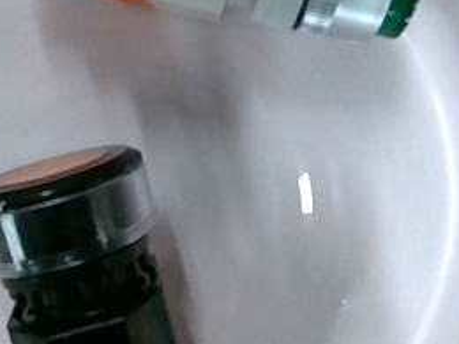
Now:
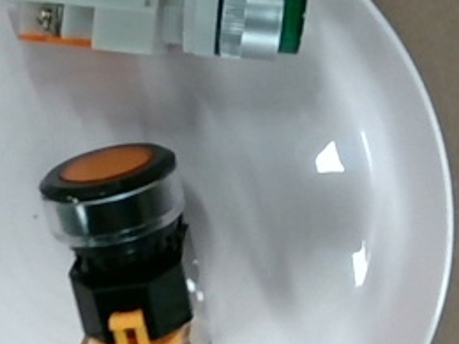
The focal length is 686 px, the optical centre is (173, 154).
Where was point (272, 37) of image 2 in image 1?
[373, 15]
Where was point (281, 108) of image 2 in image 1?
[351, 105]
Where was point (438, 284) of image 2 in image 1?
out of view
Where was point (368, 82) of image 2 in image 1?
out of view
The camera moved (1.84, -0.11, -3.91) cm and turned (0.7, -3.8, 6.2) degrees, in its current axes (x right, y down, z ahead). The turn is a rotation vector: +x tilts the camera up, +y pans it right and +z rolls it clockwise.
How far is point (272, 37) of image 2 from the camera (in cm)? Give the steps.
Match in image 1: (373, 15)
Lens distortion: small
Corrected for the turn = (373, 15) rotated by (-0.7, 3.8, -6.2) degrees = (407, -3)
Parallax in x = 407 − 272 = 135 px
Pixels from centre = 407 − 173 = 234 px
Depth = (focal length × move right − pixels from centre × move ahead) ÷ parallax = (686 × 1.84 − 234 × (-3.91)) ÷ 135 = (1262.24 − (-914.94)) ÷ 135 = 2177.18 ÷ 135 = 16.1 cm
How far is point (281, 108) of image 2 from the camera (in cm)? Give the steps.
Match in image 1: (351, 105)
Lens distortion: small
Corrected for the turn = (351, 105) rotated by (-0.7, 3.8, -6.2) degrees = (394, 91)
Parallax in x = 394 − 281 = 113 px
Pixels from centre = 394 − 173 = 221 px
Depth = (focal length × move right − pixels from centre × move ahead) ÷ parallax = (686 × 1.84 − 221 × (-3.91)) ÷ 113 = (1262.24 − (-864.11)) ÷ 113 = 2126.35 ÷ 113 = 18.8 cm
